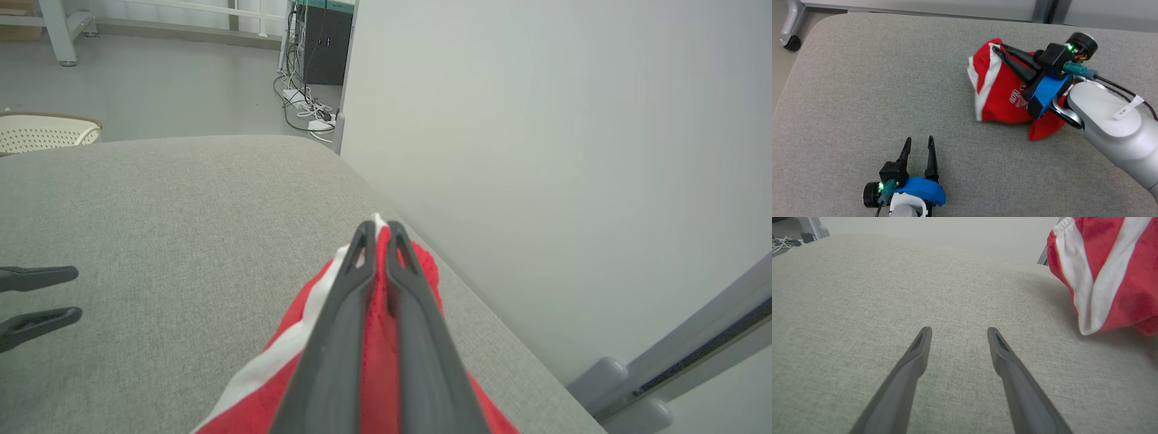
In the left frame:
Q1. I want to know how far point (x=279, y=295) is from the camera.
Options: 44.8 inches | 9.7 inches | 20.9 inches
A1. 9.7 inches

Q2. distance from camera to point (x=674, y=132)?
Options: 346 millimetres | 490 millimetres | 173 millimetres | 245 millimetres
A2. 346 millimetres

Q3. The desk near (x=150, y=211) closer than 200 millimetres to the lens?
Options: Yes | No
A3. No

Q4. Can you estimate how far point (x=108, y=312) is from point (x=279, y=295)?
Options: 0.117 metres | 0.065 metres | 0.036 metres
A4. 0.117 metres

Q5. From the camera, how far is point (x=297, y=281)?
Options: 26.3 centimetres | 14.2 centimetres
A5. 26.3 centimetres

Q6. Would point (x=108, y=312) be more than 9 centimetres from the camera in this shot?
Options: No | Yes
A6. Yes

